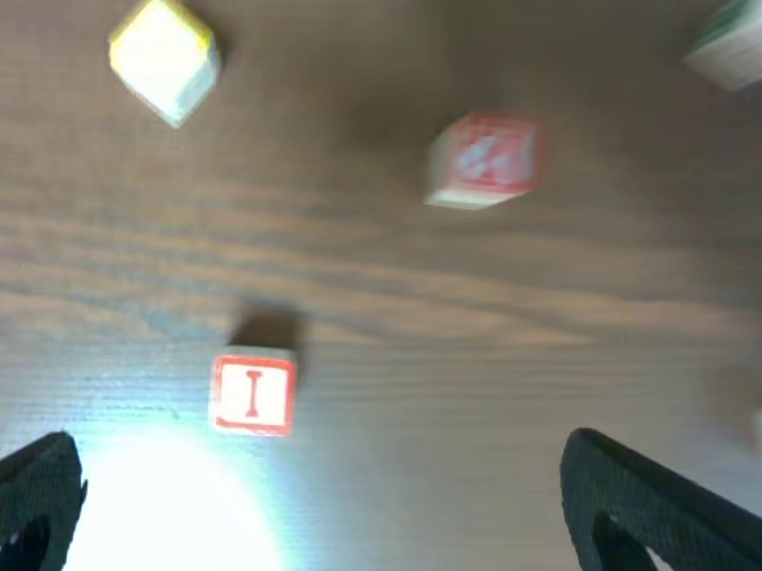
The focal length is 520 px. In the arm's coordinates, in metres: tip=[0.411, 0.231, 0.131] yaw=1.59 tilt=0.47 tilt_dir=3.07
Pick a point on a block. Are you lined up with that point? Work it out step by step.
Block: pixel (256, 370)
Where the gripper would land: (299, 370)
Error right in the picture ≈ -0.018 m
Error up in the picture ≈ 0.003 m
Picture right, in the arm's axes = (cos(yaw), sin(yaw)) = (cos(1.59), sin(1.59)) = (-0.019, 1.000)
Picture up, in the arm's axes = (-sin(yaw), cos(yaw)) = (-1.000, -0.019)
Move = error right × picture right + error up × picture up = -0.018 × (-0.019, 1.000) + 0.003 × (-1.000, -0.019) = (-0.003, -0.018) m
Goal = tip + move = (0.411, 0.231) + (-0.003, -0.018) = (0.408, 0.213) m
Distance to move = √((-0.003)² + (-0.018)²) = 0.018 m
Lined up (within 0.02 m)? 0.018 < 0.02, so yes
